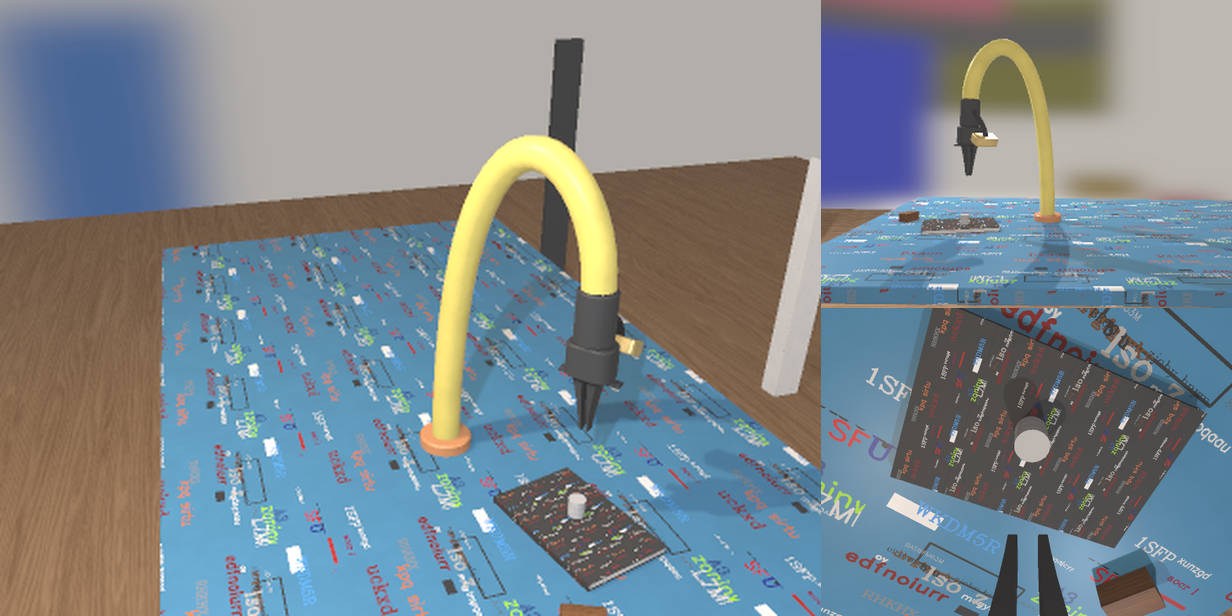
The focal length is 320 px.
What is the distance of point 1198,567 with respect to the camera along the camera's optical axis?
13.46 inches

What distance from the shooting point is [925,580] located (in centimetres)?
34.6

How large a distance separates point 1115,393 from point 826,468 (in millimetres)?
256

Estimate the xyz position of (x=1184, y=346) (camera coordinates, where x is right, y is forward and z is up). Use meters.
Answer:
(0.118, 0.235, 0.087)

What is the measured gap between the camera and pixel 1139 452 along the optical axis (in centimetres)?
26.4

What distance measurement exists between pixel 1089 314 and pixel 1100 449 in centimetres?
10.4

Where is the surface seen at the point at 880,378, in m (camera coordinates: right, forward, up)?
(-0.113, 0.243, 0.065)

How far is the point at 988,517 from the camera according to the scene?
1.009 ft

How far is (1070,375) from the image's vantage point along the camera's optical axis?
233mm

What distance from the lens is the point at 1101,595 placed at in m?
0.340

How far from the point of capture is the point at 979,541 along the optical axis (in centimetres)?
32.2

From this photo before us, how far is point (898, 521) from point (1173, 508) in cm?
26.4

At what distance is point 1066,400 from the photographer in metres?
0.242

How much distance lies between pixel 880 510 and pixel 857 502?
22mm

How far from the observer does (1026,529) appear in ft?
1.033

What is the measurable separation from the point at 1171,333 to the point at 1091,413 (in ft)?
0.266

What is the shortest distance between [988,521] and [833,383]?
0.583 ft

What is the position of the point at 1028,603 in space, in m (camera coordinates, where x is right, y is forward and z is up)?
(0.003, 0.364, -0.159)
